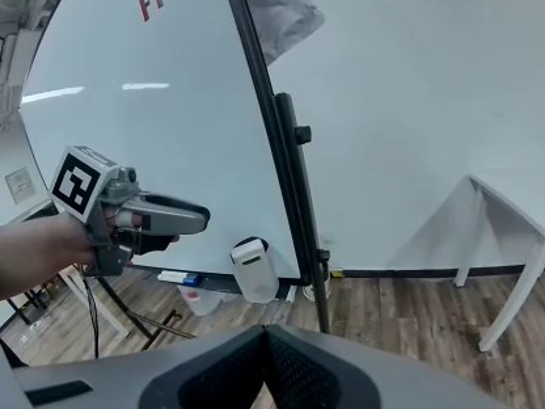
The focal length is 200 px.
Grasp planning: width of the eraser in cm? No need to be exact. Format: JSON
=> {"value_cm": 7}
